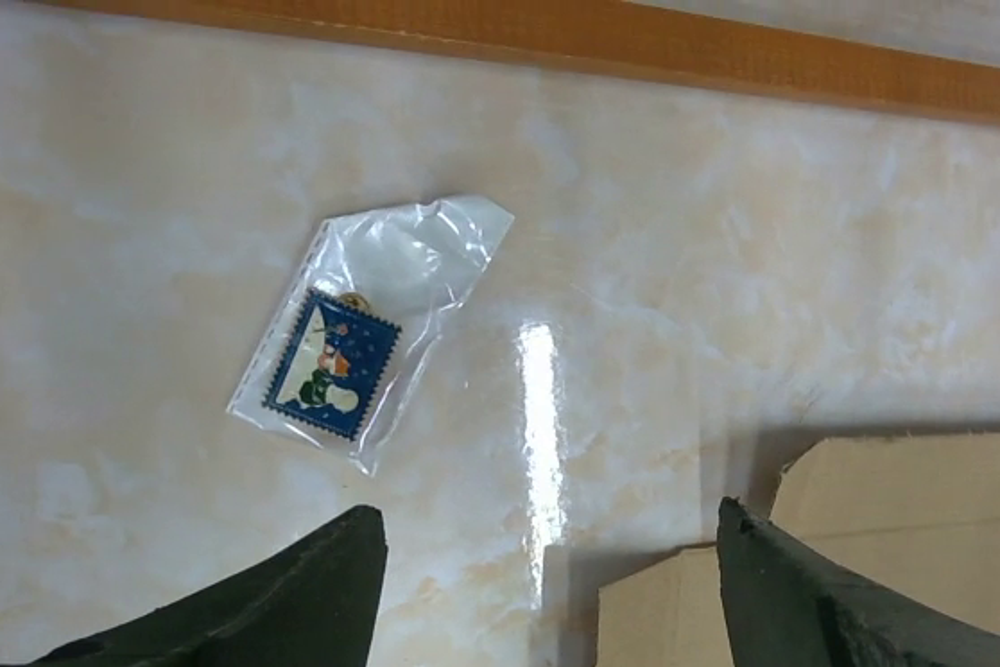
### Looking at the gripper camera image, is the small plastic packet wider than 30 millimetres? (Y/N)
Y.

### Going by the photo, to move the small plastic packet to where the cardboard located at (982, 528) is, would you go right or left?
right

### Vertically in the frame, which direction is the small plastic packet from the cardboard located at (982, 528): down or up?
up

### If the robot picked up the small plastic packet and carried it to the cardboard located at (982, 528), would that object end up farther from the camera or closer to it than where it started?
farther

